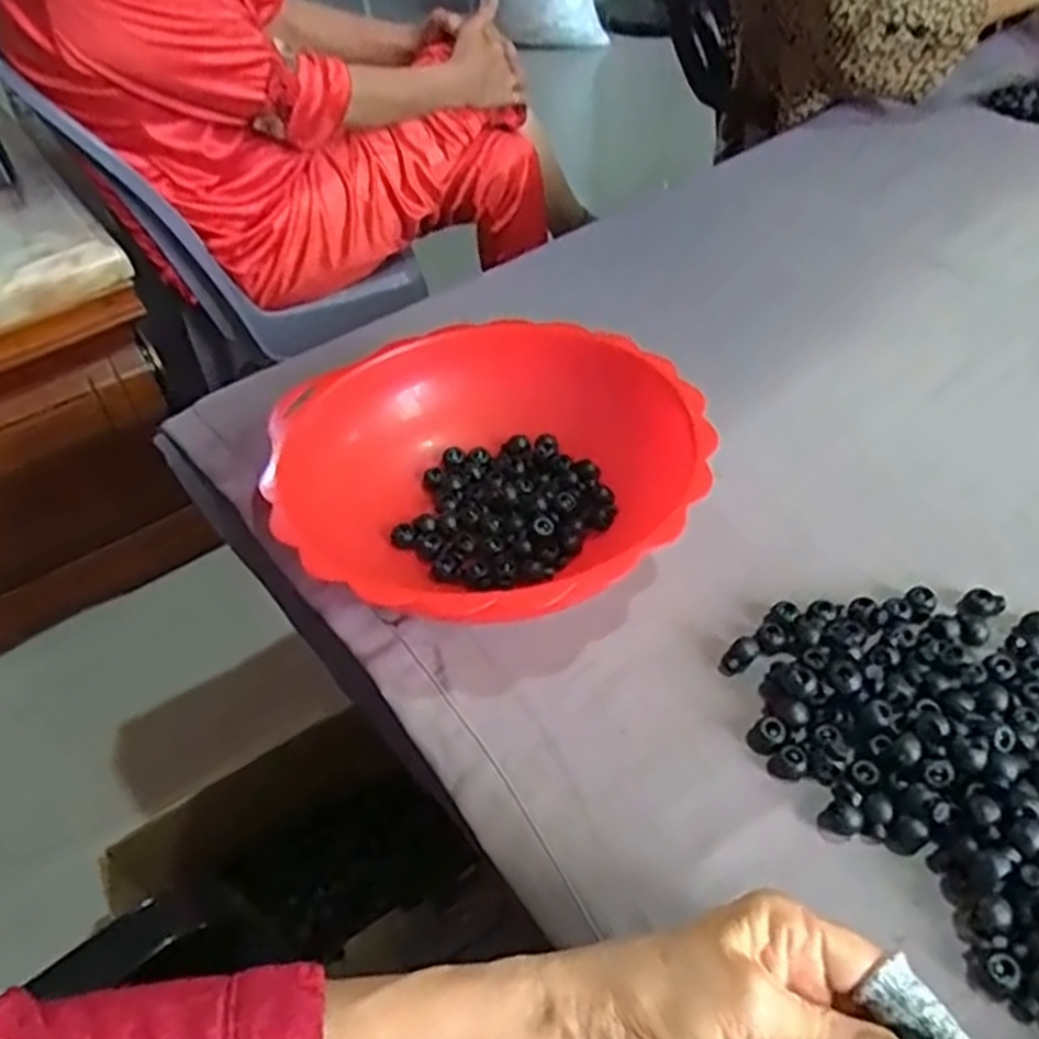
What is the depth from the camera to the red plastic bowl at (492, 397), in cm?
51.3
